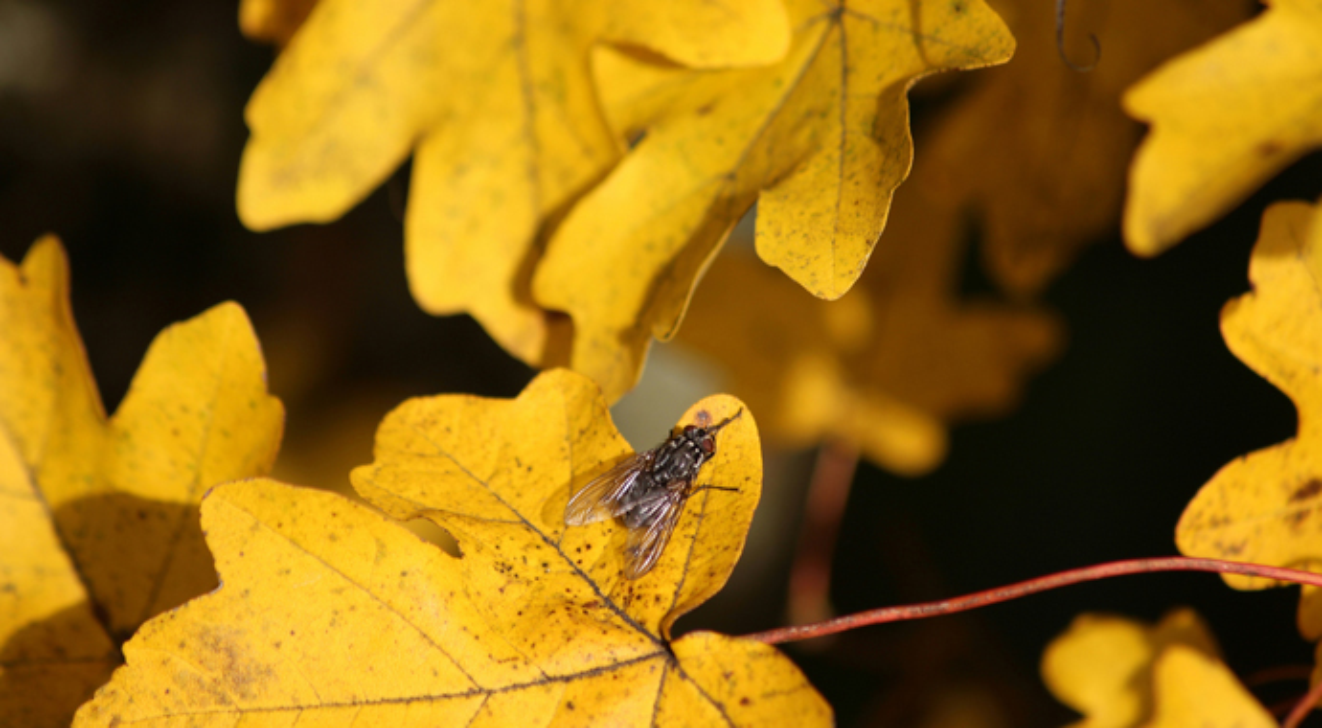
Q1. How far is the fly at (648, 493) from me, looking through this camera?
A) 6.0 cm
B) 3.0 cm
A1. A) 6.0 cm

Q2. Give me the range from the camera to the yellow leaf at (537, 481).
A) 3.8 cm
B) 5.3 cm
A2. B) 5.3 cm

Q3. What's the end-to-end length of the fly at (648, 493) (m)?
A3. 0.010 m.

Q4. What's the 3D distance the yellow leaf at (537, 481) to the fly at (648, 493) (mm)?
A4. 9 mm.

